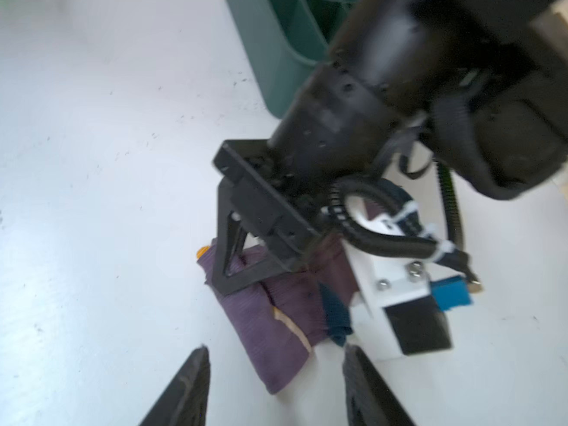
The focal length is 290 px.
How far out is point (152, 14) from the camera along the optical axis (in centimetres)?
32.1

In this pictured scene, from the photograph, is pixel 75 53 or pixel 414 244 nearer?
pixel 414 244

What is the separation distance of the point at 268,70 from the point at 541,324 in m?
0.399

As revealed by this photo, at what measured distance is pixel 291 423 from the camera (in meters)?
0.215

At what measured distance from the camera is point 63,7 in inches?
11.11

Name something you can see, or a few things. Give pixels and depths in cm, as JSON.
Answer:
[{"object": "bunched purple sock", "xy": [269, 328], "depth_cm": 21.5}]

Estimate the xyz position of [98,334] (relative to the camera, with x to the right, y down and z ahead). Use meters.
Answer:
(-0.124, 0.075, 0.194)

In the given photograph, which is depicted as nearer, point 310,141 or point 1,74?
point 310,141

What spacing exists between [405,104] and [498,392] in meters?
0.291

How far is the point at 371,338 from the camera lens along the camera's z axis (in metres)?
0.163

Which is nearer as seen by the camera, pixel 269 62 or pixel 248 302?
pixel 248 302

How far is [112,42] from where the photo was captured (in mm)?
286

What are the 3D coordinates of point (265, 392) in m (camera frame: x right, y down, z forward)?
(-0.014, 0.120, 0.216)

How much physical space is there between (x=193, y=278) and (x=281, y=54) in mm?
197

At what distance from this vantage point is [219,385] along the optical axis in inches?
8.17

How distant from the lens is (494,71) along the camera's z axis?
12.9 centimetres

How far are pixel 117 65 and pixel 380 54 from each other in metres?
0.269

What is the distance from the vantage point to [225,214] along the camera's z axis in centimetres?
17.9
